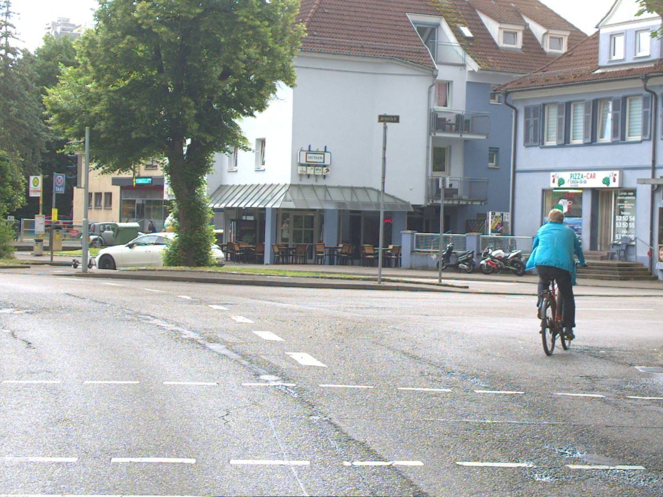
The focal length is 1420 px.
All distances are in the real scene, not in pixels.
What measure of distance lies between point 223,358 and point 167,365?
3.58ft

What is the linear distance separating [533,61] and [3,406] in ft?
181

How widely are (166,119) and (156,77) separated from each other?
3157 mm

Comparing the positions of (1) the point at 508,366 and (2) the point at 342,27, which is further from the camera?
(2) the point at 342,27

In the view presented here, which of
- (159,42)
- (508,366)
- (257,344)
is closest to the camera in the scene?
(508,366)

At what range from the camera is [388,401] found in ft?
39.3

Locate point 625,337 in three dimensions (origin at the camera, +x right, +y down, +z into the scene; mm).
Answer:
(4463, 1346, 21627)

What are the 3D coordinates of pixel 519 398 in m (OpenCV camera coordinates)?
(1.68, 1.33, 12.71)

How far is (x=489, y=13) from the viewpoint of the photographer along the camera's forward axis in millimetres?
65979

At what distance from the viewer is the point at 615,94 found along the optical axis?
5281 centimetres

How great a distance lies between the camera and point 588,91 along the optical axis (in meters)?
54.1

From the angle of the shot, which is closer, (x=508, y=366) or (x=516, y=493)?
(x=516, y=493)

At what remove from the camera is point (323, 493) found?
797 cm

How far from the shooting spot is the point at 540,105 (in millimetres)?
56716

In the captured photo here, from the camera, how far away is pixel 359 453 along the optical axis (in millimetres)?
9300

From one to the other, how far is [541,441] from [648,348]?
10167 mm

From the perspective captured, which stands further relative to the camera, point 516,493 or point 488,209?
point 488,209

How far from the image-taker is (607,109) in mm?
53155

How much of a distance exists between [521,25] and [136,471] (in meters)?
58.2

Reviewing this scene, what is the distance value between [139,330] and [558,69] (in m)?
40.9

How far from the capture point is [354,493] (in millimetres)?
8005

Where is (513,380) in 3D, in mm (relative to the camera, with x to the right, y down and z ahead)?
(1814, 1314, 14215)

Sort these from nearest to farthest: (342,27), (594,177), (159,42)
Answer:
(159,42) < (594,177) < (342,27)
